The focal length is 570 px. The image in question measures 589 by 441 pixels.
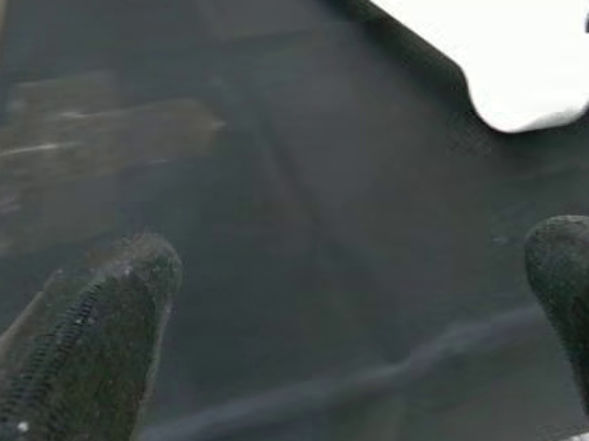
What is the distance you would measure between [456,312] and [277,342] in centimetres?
6.8

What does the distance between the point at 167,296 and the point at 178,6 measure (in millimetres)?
370

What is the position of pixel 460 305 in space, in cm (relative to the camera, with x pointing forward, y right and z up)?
(22.1, 6.4, -3.3)

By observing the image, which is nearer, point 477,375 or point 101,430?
point 101,430

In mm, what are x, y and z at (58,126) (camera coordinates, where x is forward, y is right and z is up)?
(304, -122, 49)

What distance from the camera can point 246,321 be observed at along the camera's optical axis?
0.706 ft

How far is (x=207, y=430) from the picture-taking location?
0.19 meters

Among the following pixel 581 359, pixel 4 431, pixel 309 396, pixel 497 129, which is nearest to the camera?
pixel 4 431

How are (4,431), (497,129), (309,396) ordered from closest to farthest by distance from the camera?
1. (4,431)
2. (309,396)
3. (497,129)

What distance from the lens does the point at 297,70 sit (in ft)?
1.14

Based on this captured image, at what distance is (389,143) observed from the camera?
0.29m

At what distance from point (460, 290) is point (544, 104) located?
0.11 meters

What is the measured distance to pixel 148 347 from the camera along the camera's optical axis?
3.50 inches

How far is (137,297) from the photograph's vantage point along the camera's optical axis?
8.6 centimetres

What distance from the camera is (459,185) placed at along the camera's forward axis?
0.27m

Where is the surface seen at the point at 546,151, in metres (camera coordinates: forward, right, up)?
(0.283, 0.127, 0.034)

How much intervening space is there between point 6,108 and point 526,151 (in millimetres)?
276

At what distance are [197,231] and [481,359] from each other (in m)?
0.12

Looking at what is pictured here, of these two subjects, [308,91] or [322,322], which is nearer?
[322,322]

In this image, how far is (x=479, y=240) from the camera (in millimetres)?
245

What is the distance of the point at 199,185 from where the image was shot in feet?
0.89

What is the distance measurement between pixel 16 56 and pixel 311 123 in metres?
0.20

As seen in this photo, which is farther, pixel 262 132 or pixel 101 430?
pixel 262 132
